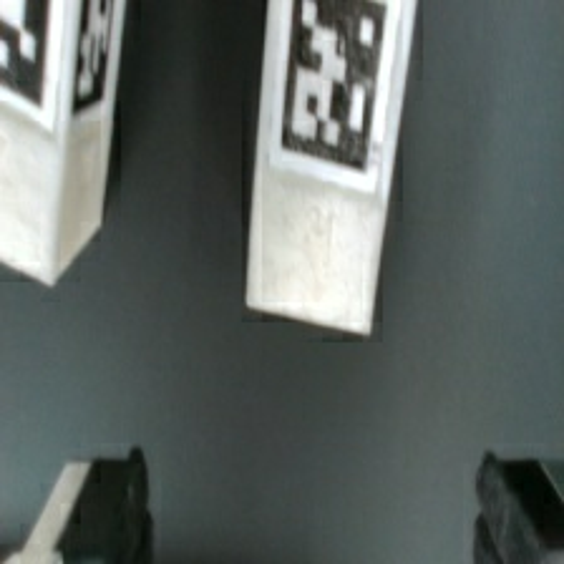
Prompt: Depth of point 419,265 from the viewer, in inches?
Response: I'd estimate 5.0 inches.

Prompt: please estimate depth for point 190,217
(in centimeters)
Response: Roughly 11.9 centimeters.

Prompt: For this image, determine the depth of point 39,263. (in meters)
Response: Looks like 0.087 meters.

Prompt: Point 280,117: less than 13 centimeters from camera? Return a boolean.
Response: True

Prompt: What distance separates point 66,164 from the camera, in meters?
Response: Looks like 0.087 meters.

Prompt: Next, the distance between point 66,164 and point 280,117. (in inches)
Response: That's roughly 1.9 inches.

